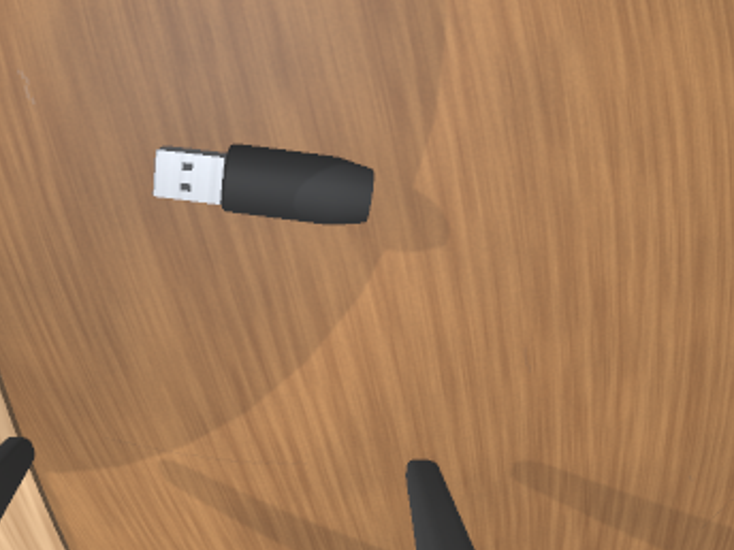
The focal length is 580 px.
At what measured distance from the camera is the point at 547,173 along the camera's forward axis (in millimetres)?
104

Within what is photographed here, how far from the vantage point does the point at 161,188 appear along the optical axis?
3.56 inches

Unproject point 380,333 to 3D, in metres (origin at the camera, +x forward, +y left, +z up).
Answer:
(0.114, -0.003, -0.012)

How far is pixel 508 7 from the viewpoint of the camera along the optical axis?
0.092m

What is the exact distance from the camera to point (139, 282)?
10.6cm

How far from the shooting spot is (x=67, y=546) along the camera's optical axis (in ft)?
0.438

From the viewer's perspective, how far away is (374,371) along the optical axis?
4.62 inches

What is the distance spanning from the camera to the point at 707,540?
0.154 metres

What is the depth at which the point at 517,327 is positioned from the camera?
0.116 m

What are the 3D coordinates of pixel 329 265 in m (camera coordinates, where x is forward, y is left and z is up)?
(0.108, 0.007, 0.002)
